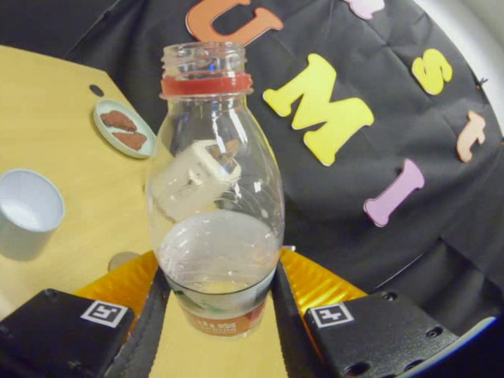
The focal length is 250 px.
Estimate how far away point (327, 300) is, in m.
0.078
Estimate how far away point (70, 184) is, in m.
0.392
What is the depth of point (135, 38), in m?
0.851
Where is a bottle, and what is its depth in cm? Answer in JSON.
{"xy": [215, 191], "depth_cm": 8.5}
